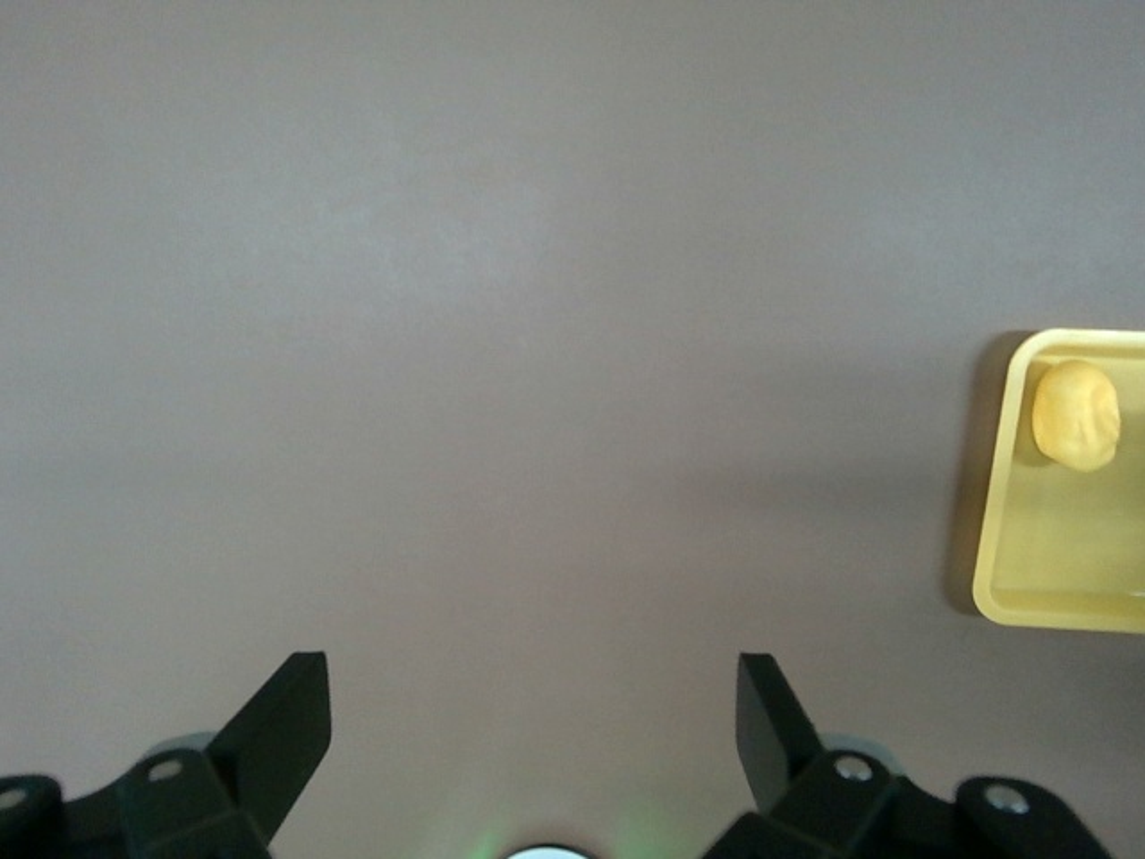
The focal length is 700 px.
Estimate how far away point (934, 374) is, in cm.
59.9
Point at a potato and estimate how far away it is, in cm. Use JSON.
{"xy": [1076, 416], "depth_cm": 55.3}
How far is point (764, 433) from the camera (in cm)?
62.1
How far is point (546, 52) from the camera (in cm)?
57.4
